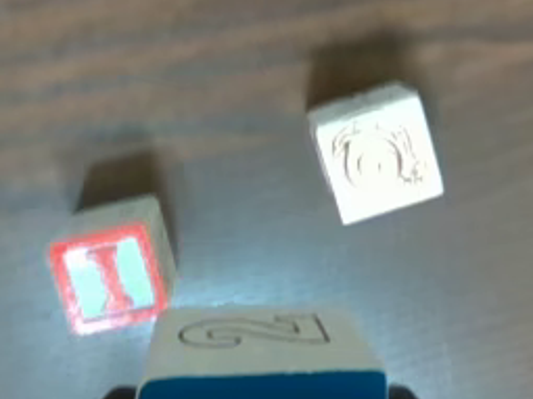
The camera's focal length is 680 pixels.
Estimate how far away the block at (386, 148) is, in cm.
18.7
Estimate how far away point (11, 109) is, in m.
0.217
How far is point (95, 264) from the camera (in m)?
0.196
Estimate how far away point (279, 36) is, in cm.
21.1
